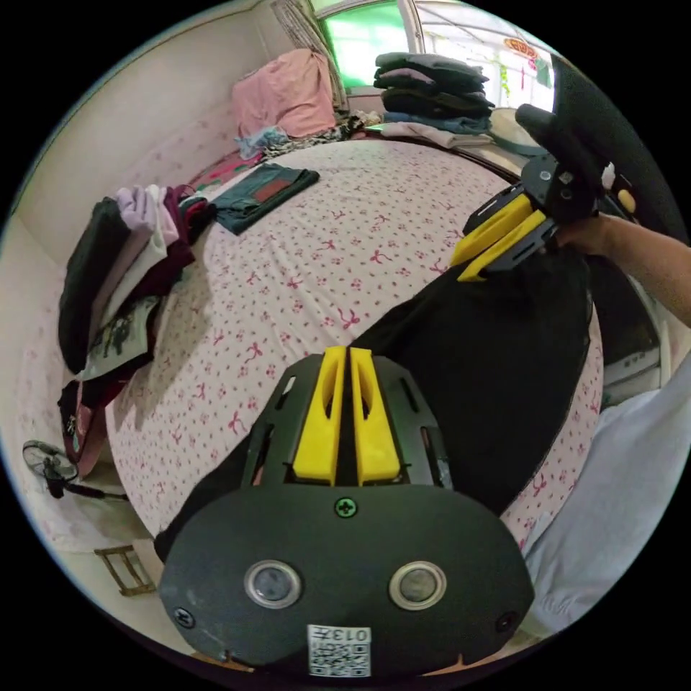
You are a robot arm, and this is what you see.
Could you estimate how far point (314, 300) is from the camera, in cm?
32.1
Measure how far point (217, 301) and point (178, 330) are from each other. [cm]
12.5
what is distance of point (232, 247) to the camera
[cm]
42.5
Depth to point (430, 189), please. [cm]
38.8
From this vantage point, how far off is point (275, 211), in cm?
44.8
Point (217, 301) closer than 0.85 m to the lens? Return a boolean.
True
